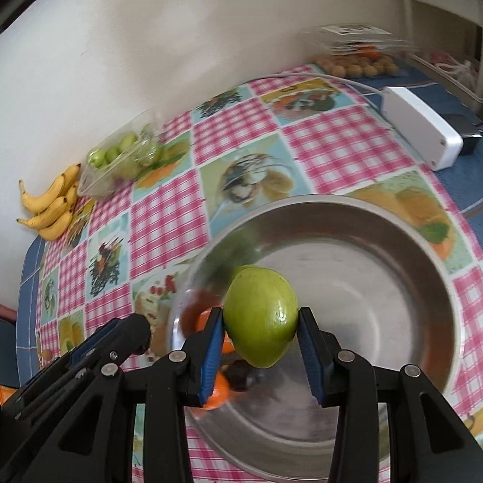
### how wide the green fruit at <260, 312> is? [mm] No need to be exact. Spell it out.
Thirty-eight millimetres.

### The metal bowl — depth? [mm] No need to be exact. Spell it out.
One hundred seventy-two millimetres.

### From where this photo was taken, how far away is the green fruit at <260, 312>? [mm] No need to be exact. Spell it out.
One hundred three millimetres.

